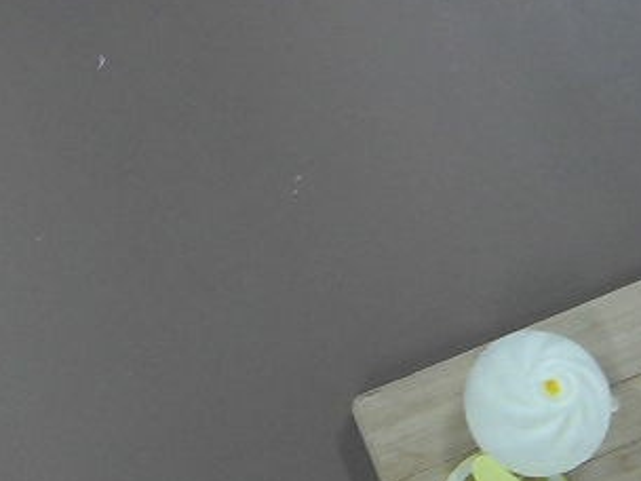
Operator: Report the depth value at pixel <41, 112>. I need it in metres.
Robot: 0.498 metres
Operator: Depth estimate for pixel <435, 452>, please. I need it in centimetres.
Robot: 41.6 centimetres
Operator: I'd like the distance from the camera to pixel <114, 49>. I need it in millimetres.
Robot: 509 millimetres
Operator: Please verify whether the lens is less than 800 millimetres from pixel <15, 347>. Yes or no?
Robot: yes
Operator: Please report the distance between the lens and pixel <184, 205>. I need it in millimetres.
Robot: 477 millimetres
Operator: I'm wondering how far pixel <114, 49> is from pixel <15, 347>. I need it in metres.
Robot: 0.162 metres
